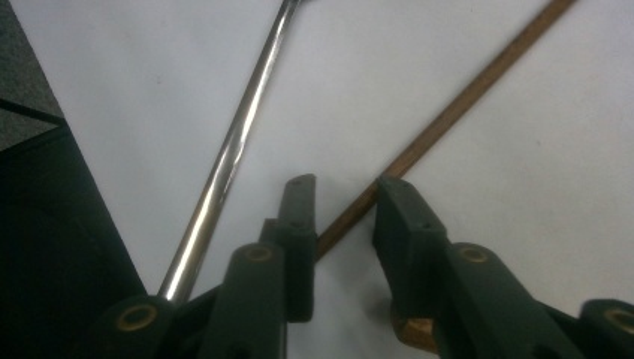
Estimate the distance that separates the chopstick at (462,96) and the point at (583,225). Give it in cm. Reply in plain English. Close to 6.1 cm.
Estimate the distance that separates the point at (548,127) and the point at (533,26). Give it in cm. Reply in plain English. Close to 3.9 cm.
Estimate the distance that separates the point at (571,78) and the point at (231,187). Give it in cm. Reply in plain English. Close to 13.0 cm.
